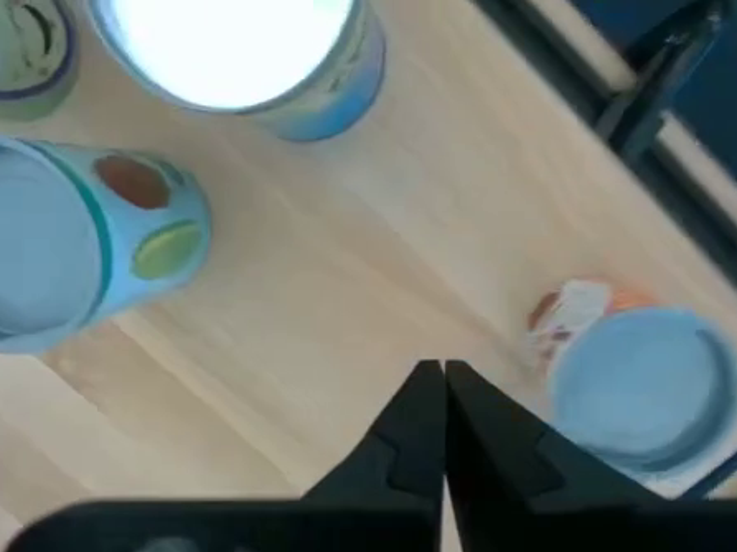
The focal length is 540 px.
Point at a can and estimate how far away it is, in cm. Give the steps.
Location: (46, 233)
Edges: (34, 352), (57, 146)
Size in pixels = √((57 − 34)² + (352 − 146)²) = 207 px
Physical size ≈ 6.4 cm
Depth = focal length × physical size ÷ size in pixels = 540 × 6.4 ÷ 207 = 16.7 cm
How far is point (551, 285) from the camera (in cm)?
23.2
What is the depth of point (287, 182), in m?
0.230
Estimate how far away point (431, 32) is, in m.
0.215
